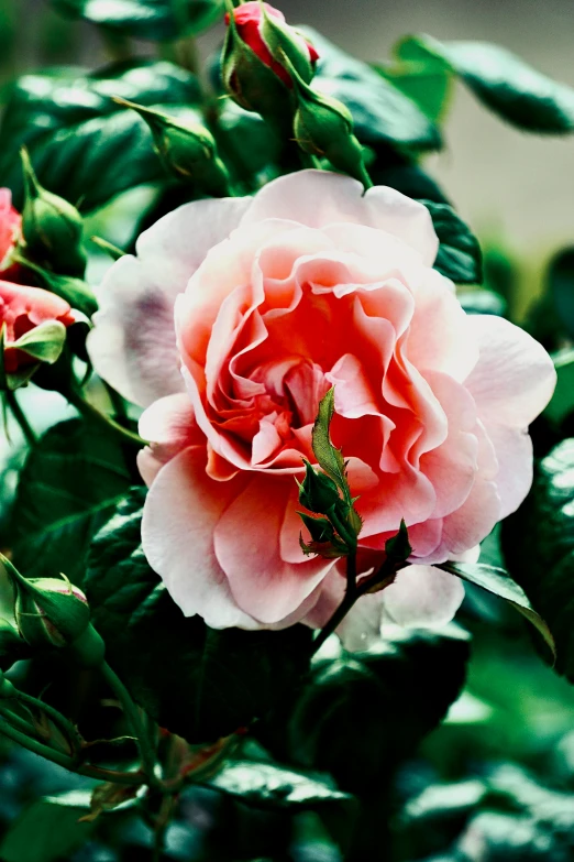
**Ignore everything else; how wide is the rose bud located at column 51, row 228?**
Roughly 1.3 centimetres

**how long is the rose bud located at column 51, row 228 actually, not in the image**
Roughly 2.8 centimetres

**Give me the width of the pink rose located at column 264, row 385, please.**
Roughly 8.6 centimetres

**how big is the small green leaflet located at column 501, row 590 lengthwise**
Roughly 2.5 centimetres

